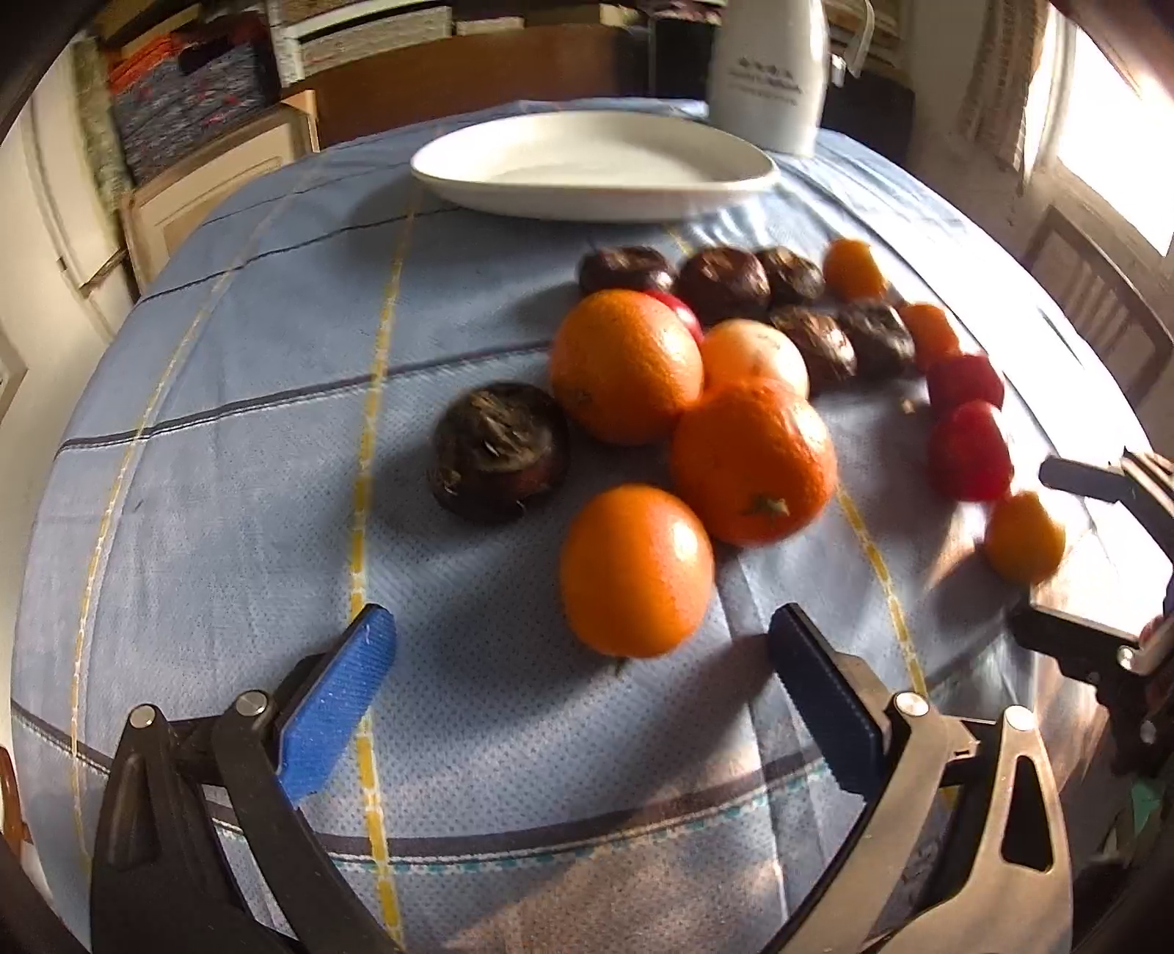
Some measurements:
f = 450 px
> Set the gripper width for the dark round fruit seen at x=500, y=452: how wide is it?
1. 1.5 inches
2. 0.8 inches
1
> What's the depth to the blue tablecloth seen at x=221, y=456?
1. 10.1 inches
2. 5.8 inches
2
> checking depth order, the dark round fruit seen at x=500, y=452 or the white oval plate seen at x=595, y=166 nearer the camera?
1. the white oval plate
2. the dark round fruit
2
